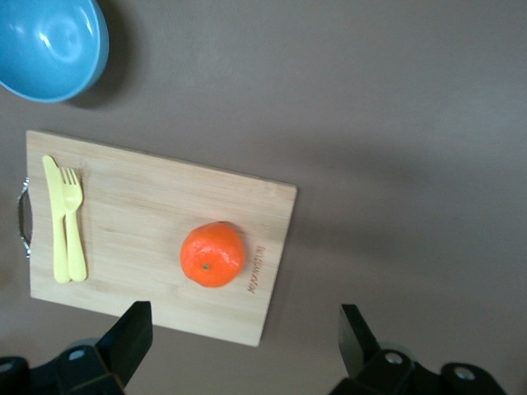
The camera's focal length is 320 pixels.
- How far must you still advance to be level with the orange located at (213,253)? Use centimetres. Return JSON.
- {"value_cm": 18.6}
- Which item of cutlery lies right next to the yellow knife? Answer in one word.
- Fork
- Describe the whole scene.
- A light wooden board with a metal handle lies on a plain grey surface, holding a yellow knife and fork and a round orange fruit. A blue bowl sits in the top left corner, partly out of view. Two black gripper parts reach in from the bottom edge.
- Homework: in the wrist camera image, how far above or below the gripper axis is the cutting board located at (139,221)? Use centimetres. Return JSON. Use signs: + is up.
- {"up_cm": 1.5}
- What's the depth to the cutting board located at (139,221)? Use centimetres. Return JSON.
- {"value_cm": 40.0}
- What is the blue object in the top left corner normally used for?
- It is a bowl, normally used for holding or serving food.
